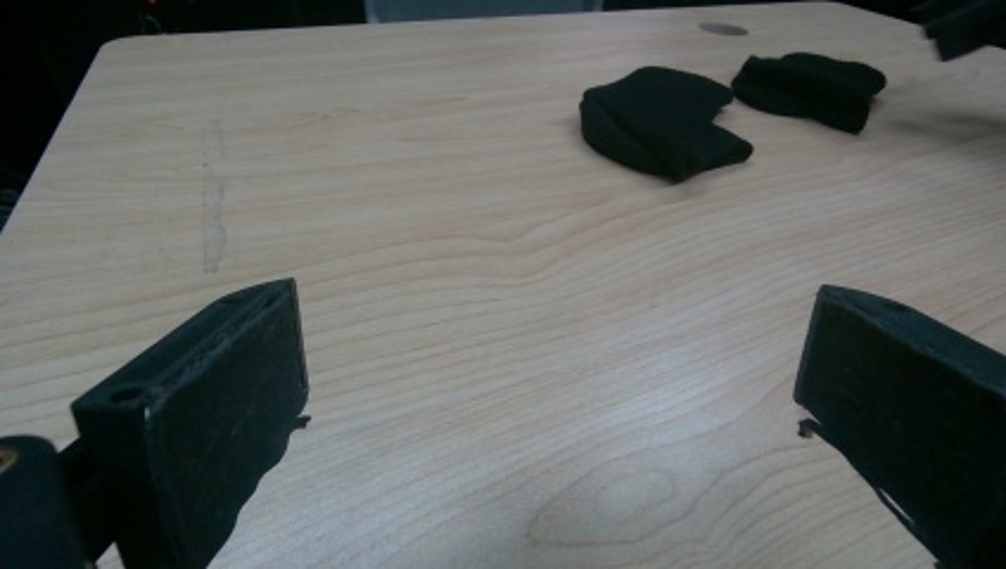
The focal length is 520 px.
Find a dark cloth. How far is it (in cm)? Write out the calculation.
Pixel: (819, 88)
Opposite edges: (740, 69), (869, 101)
Size in pixels = √((869 - 740)² + (101 - 69)²) = 133 px
Physical size ≈ 8.7 cm
Distance from the camera = focal length × physical size / size in pixels = 520 × 8.7 / 133 = 34.0 cm
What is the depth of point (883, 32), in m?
0.555
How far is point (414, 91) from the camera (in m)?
0.356
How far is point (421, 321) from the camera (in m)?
0.187
